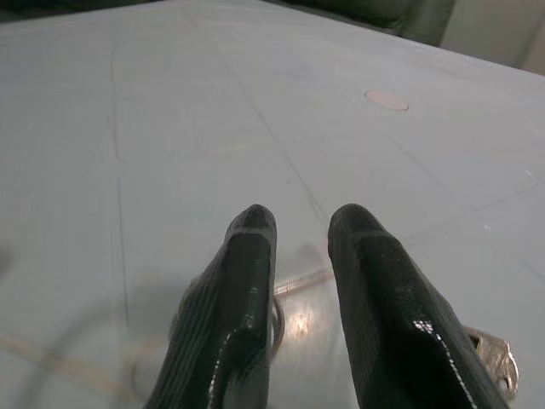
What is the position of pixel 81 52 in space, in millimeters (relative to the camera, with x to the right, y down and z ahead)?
(-180, -142, 324)

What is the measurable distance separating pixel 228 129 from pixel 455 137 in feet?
0.724

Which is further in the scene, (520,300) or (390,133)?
(390,133)

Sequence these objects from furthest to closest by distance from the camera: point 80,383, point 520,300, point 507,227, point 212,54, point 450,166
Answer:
point 212,54
point 450,166
point 507,227
point 520,300
point 80,383

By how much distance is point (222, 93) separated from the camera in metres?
0.310

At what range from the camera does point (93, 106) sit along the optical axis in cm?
25.2

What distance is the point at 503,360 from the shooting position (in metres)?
0.144

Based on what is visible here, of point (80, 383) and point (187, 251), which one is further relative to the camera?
point (187, 251)

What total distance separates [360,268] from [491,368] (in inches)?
4.28

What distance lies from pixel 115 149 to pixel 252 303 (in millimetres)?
188

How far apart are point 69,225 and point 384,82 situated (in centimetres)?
38.5

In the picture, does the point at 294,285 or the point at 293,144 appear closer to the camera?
the point at 294,285

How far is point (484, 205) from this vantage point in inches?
9.62

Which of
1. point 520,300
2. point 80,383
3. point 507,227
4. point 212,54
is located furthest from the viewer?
point 212,54

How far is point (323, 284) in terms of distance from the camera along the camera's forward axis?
16.2 cm

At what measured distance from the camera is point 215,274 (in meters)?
0.068

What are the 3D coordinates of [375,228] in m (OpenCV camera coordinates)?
(0.025, 0.006, 0.085)

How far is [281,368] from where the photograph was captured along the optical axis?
128 millimetres

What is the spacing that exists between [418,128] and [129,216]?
27.8cm

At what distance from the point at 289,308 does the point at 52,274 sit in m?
0.100

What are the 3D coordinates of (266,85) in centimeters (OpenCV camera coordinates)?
(-0.6, -11.7, 34.5)

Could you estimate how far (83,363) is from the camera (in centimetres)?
11.9

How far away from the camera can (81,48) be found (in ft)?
1.086
